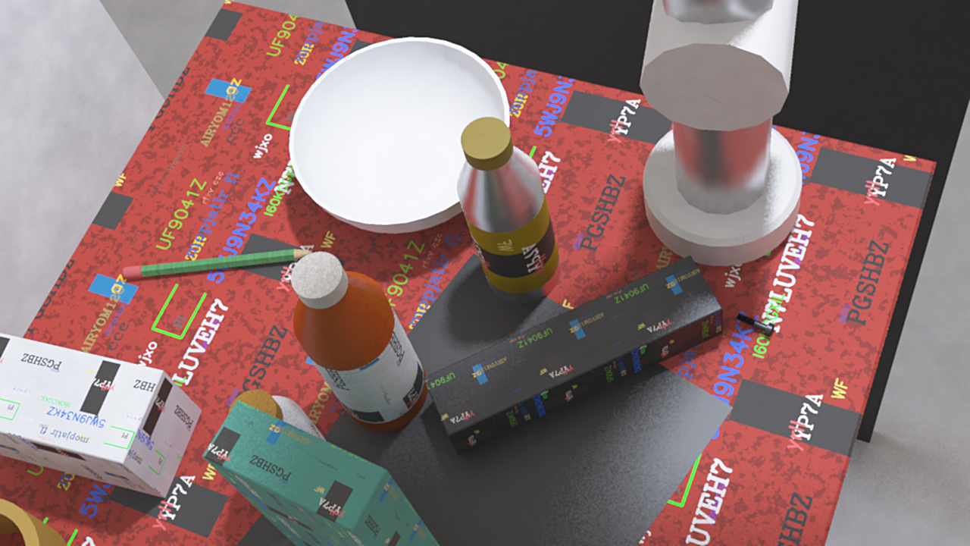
Checking: how far is the pencil at (214,263) from my camera right now? 91.5 cm
Please give distance of the box at (92,415) from the spot at pixel (596,506). 32.8 cm
Can you tell how far the bottle at (357,343) is from the camera? 73.3 cm
How far away does the box at (92,415) sit from the point where this was shot? 80.0 cm
Checking: how far is the spot at pixel (596,506) from my camera right now? 78.9 cm
Please estimate how far the bottle at (357,343) lies from the pencil at (214,263). 22.6 cm
